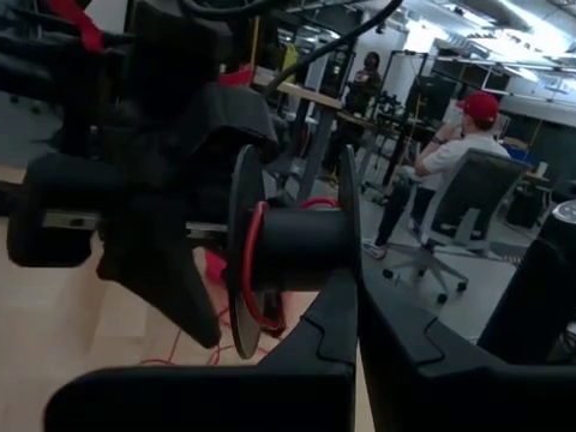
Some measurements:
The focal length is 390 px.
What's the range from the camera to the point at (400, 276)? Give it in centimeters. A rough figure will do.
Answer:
about 271 cm
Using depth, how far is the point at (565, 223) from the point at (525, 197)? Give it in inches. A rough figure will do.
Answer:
about 176 in
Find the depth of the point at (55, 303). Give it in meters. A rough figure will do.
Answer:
about 0.41 m
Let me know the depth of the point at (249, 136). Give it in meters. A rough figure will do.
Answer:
about 0.23 m
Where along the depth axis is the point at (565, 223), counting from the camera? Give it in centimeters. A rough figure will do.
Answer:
about 74 cm
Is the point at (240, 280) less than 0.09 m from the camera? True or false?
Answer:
false
